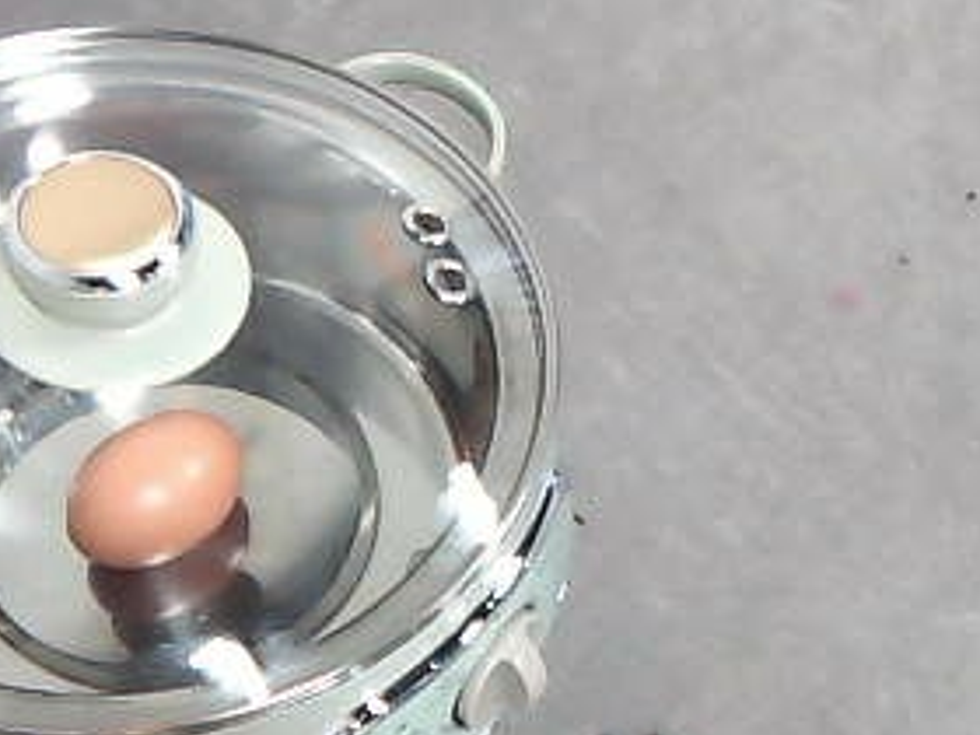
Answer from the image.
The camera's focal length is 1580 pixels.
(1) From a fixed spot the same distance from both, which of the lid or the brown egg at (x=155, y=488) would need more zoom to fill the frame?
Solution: the brown egg
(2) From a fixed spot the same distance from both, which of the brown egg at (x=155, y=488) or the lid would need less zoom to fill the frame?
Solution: the lid
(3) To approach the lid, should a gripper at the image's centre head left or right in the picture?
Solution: left
